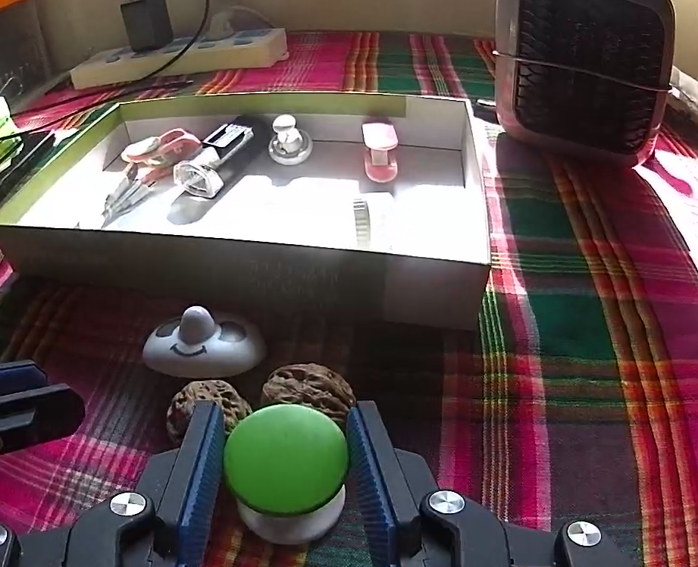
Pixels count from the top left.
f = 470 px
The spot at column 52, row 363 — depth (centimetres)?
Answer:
17.1
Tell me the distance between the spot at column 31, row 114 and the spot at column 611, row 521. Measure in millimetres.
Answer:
599
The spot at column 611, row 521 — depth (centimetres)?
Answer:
12.3
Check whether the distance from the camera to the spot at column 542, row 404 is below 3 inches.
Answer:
no
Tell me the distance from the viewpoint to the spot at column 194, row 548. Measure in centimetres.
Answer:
7.3
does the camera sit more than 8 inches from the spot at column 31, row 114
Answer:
yes
